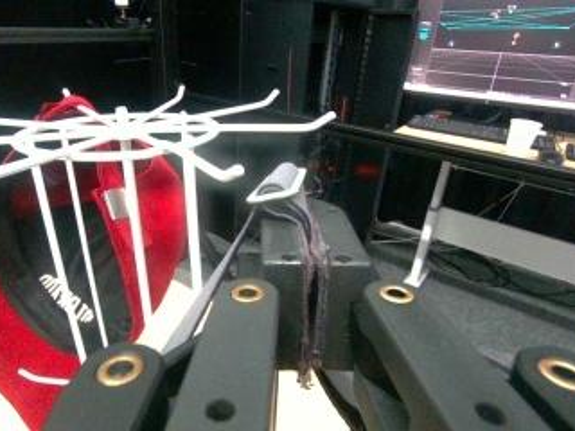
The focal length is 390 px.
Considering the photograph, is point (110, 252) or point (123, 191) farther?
point (110, 252)

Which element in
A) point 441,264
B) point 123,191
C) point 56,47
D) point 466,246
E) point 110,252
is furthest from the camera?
point 441,264

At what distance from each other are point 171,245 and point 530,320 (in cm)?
180.0

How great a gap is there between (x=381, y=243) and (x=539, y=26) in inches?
45.35

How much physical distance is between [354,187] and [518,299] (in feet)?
2.871

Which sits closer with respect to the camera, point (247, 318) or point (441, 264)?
point (247, 318)

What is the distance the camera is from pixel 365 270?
0.266ft

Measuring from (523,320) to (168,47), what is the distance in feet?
5.844

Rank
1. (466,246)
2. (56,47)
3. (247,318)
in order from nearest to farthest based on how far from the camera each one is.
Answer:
(247,318) < (56,47) < (466,246)

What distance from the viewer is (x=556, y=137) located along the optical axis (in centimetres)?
137.3

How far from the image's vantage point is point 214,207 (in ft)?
6.288

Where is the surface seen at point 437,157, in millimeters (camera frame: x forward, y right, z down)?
(1020, 379, -149)

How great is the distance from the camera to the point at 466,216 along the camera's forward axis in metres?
1.609

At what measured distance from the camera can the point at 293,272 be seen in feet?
0.266

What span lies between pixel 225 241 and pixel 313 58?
3.254ft

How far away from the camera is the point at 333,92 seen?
2.018 m

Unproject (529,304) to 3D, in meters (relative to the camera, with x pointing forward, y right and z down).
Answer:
(1.760, 1.043, 0.386)

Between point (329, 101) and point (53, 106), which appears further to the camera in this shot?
point (329, 101)

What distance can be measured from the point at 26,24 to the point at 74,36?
0.146 m

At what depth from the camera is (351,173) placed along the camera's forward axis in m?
2.067

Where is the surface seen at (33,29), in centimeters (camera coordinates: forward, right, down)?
(99.2, -68.1, -49.9)

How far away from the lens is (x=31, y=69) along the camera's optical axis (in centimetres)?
109.0

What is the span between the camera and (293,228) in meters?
0.096
